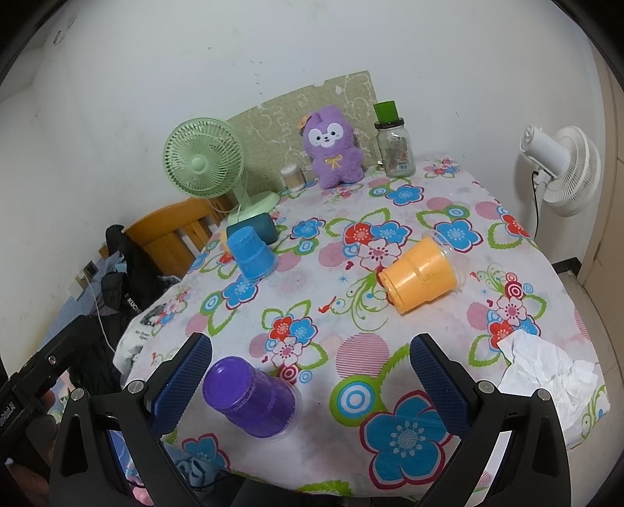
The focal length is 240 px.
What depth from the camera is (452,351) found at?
201mm

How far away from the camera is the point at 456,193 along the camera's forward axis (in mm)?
398

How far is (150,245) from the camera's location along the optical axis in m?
0.925

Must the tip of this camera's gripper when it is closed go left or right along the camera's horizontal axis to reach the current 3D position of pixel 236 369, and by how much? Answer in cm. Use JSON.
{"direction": "left", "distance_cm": 6.3}

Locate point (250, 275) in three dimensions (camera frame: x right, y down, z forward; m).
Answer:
(-0.103, 0.014, 0.408)

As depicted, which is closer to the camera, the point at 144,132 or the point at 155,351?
the point at 155,351

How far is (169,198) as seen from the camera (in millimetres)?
795

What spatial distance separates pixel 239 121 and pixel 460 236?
0.661m

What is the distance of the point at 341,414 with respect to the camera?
19.9 centimetres

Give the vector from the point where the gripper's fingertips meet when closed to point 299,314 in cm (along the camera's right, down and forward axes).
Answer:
(-1.5, 2.7, 19.2)

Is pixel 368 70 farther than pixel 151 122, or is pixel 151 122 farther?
pixel 151 122

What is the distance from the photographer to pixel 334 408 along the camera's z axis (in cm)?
20.6

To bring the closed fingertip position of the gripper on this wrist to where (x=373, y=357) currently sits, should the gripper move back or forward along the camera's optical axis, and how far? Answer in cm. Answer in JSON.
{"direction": "forward", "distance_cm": 10.6}

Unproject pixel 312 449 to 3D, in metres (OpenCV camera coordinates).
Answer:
(0.003, 0.171, 0.179)

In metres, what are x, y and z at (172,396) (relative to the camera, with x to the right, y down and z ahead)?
(-0.050, 0.047, 0.068)

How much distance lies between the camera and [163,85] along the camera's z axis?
0.504m

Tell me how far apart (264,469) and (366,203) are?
19.31 inches

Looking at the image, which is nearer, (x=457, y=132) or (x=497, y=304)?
(x=497, y=304)

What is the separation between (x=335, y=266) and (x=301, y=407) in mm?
215

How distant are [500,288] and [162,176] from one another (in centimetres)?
101.0

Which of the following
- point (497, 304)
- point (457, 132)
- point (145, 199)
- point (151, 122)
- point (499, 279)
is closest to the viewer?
point (497, 304)

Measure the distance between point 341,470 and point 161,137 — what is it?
0.966m

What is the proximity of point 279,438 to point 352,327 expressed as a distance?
0.497ft

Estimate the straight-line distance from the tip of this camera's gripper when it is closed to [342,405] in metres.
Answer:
0.129

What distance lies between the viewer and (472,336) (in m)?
0.202

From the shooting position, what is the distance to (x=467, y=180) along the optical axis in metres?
0.420

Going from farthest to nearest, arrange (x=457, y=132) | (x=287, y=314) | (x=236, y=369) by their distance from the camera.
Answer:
(x=457, y=132) → (x=287, y=314) → (x=236, y=369)
